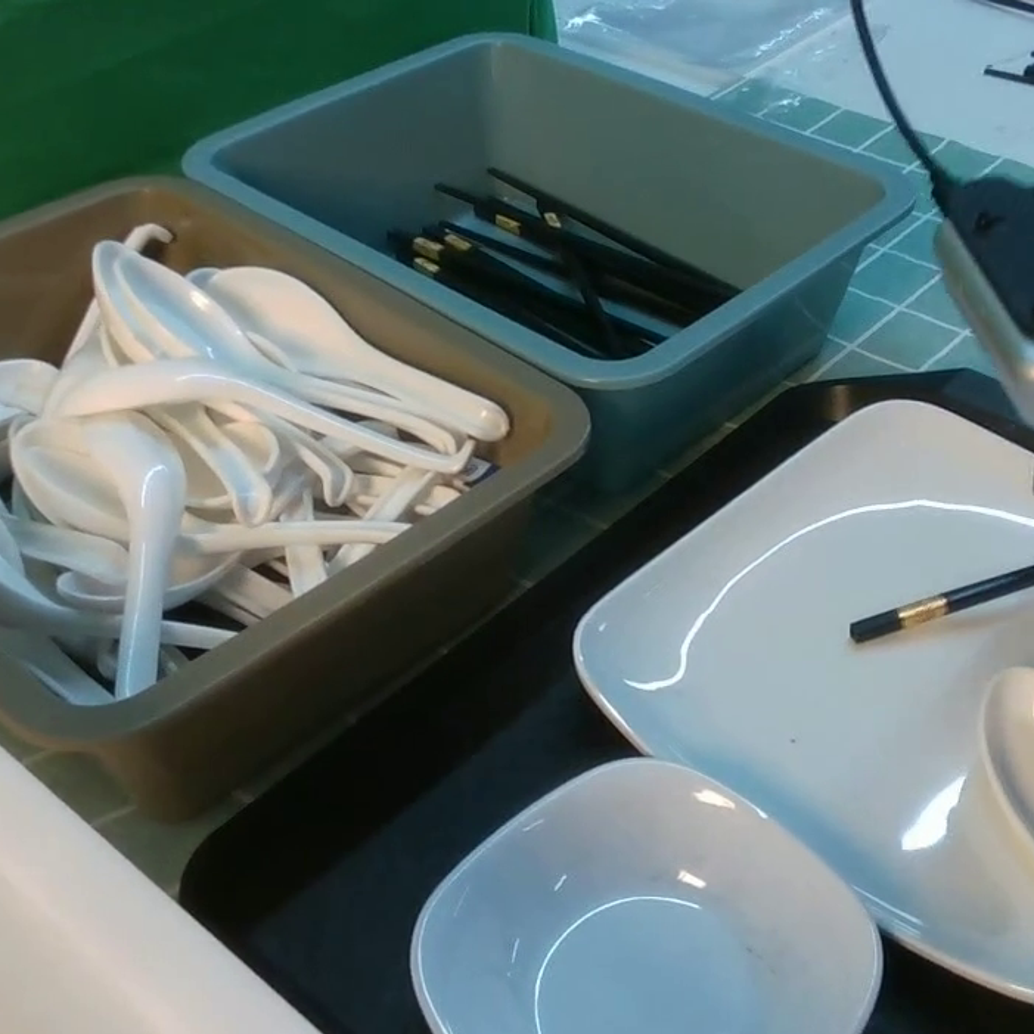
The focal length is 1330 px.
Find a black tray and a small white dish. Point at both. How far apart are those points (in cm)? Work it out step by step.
Black tray: at (313, 879), depth ≈ 44.5 cm
Small white dish: at (640, 934), depth ≈ 42.6 cm
Difference in the image plane ≈ 11.0 cm
Depth difference = 44.5 − 42.6 = 1.9 cm
Distance = √(difference in the image plane² + depth difference²) = √(11.0² + 1.9²) = 11.2 cm
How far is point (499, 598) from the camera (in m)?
0.536
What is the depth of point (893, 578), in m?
0.546
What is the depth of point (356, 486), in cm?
51.8
